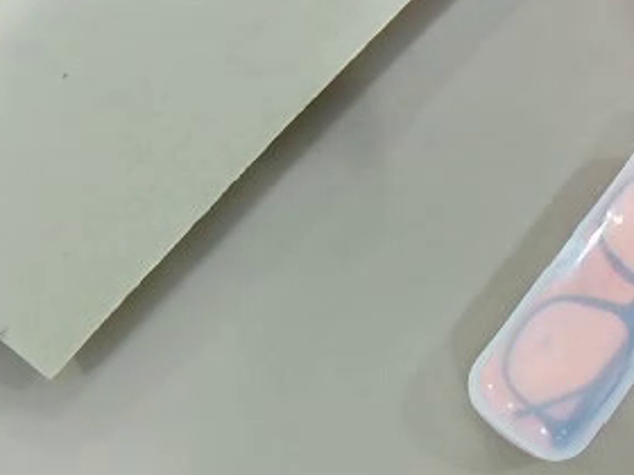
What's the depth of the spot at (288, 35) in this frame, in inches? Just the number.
13.8
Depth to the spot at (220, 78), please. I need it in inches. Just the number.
13.5
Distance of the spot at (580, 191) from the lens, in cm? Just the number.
37.2
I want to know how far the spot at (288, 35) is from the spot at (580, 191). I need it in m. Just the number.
0.152
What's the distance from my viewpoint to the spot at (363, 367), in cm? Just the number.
35.7
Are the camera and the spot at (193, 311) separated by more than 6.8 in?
yep
